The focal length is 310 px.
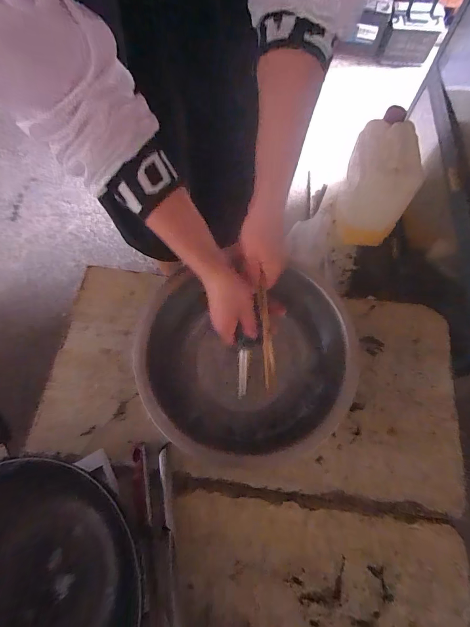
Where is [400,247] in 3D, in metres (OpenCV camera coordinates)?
(0.554, -0.221, 1.043)

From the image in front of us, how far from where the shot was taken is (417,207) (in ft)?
3.263

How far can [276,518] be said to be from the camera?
46.0cm

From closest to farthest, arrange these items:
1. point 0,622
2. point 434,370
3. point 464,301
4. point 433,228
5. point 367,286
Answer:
point 0,622 < point 434,370 < point 464,301 < point 433,228 < point 367,286

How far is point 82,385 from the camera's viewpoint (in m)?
0.531

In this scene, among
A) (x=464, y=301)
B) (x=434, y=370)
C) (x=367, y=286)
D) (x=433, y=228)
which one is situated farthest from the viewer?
(x=367, y=286)

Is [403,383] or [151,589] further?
[403,383]

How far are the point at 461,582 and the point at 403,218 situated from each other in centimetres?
95.3

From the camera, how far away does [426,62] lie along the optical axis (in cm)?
146.2

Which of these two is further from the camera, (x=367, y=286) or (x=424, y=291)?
(x=367, y=286)

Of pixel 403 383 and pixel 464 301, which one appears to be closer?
pixel 403 383

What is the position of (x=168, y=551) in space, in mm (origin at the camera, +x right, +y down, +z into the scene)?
(-88, 315, 413)

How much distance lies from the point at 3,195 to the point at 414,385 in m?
1.578

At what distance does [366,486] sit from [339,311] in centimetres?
27.1

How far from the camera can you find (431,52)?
1432 mm

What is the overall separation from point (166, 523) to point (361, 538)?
28.3cm

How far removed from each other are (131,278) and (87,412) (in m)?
0.253

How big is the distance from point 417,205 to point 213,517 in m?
1.041

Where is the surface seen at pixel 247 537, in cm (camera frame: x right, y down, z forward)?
(1.9, 32.5, 45.1)

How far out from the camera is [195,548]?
451 millimetres

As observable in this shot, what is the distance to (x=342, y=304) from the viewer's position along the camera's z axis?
1.631 ft

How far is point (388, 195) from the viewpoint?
0.937 meters

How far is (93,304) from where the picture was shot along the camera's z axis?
58.5cm
